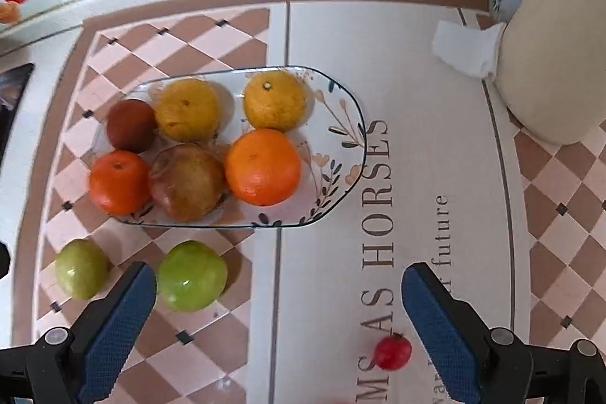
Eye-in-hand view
is the orange seen at (263, 163) over 3.1 in wide
(Y/N)
N.
Estimate the distance from the camera to the orange seen at (263, 163). In inches, please.
~10.2 in.
What's the z-distance of the small red fruit seen at (393, 350) from the camera? In inches, please.
~9.1 in.
